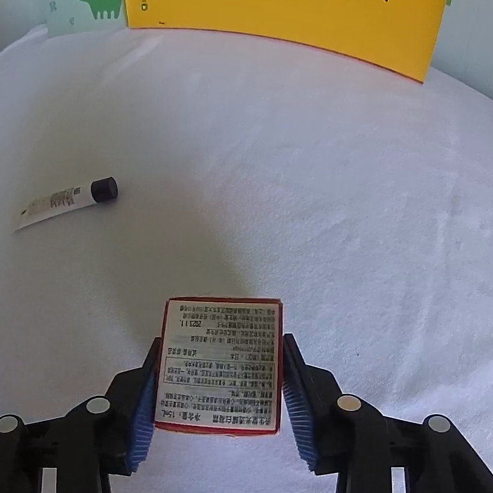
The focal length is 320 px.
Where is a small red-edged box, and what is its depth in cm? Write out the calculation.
Pixel: (220, 363)
Opposite edges: (160, 363), (282, 368)
Size in pixels = √((282 − 160)² + (368 − 363)²) = 122 px
True size ≈ 3.9 cm
Distance = focal length × true size / size in pixels = 320 × 3.9 / 122 = 10.2 cm
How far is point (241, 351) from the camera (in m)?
0.10
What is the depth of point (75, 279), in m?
0.16
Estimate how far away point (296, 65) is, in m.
0.21
